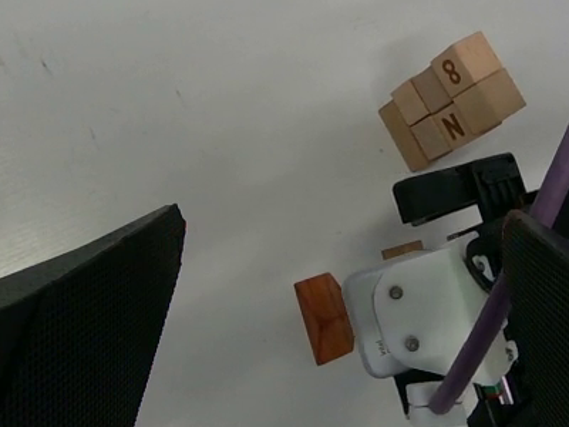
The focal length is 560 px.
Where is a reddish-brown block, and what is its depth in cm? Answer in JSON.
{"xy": [327, 325], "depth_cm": 37.4}
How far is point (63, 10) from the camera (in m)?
0.381
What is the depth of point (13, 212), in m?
0.337
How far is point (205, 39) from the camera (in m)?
0.420
